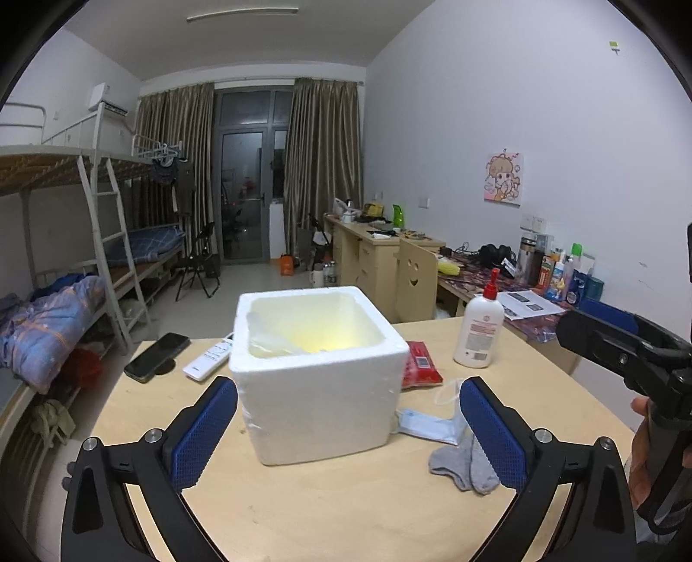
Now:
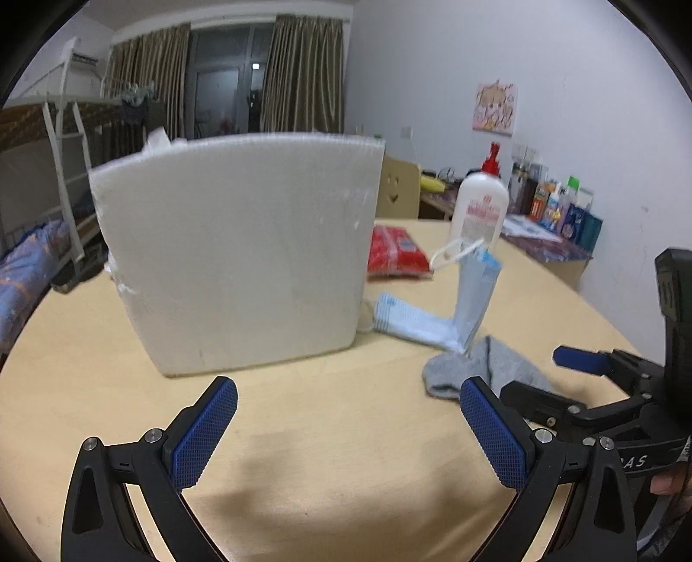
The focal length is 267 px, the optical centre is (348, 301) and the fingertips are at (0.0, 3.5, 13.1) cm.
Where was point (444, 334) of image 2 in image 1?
[445, 432]
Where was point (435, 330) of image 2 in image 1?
[439, 430]
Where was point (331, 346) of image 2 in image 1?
[373, 445]
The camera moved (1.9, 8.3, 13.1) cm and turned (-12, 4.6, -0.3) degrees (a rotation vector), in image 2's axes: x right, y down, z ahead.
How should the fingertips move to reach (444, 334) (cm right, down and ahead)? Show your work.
Same point in image 1: (445, 432)
Lens distortion: too large to triangulate
Depth by eye ≈ 23.3 cm
Right of the camera ≈ 8.9 cm
Down from the camera ≈ 3.1 cm
From the fingertips = (right, down, depth) − fingertips = (8.9, 3.1, 23.3) − (0.0, 3.5, 13.1) = (8.9, -0.4, 10.2) cm
Between the fingers? no
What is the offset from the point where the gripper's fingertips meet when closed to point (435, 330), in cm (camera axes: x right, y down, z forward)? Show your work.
Same point in image 1: (439, 430)
Lens distortion: too large to triangulate
Depth by eye ≈ 23.5 cm
Right of the camera ≈ 8.1 cm
Down from the camera ≈ 2.7 cm
From the fingertips = (right, down, depth) − fingertips = (8.1, 2.7, 23.5) − (0.0, 3.5, 13.1) = (8.1, -0.8, 10.4) cm
Between the fingers? no
